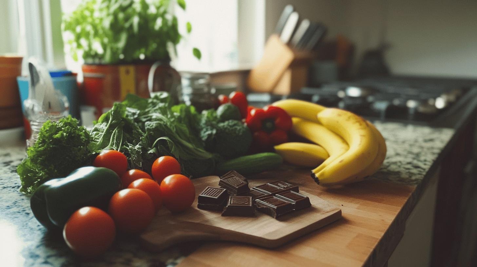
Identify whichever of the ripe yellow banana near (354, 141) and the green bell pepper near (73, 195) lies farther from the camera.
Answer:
ripe yellow banana
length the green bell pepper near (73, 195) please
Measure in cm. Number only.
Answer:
12.4
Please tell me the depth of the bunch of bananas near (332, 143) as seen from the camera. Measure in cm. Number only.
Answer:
102.4
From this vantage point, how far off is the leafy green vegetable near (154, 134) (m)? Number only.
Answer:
0.915
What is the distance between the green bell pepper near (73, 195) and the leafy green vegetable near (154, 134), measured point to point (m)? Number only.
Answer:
0.234
